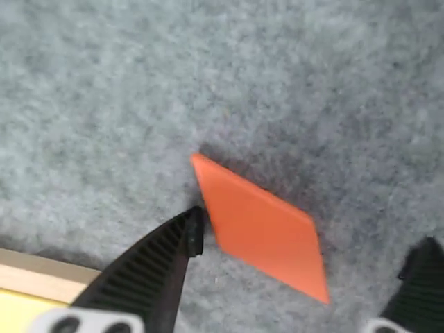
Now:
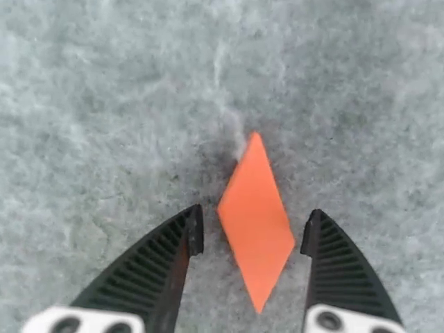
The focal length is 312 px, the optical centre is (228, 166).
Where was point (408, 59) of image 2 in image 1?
out of view
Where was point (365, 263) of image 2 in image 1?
on the gripper
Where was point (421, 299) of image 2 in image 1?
out of view
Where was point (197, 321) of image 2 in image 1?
out of view
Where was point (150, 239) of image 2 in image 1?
on the gripper
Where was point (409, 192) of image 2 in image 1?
out of view
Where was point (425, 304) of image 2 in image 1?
out of view
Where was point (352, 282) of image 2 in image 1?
on the gripper
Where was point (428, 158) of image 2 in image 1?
out of view
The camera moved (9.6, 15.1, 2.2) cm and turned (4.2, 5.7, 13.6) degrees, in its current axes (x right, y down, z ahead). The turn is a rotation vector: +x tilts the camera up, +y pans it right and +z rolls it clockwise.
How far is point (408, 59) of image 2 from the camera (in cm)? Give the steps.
In image 1: out of view, so can't triangulate
Depth ≈ 13.3 cm
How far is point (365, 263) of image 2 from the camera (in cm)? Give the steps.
In image 1: it moves with the camera, so can't triangulate
Depth ≈ 9.4 cm
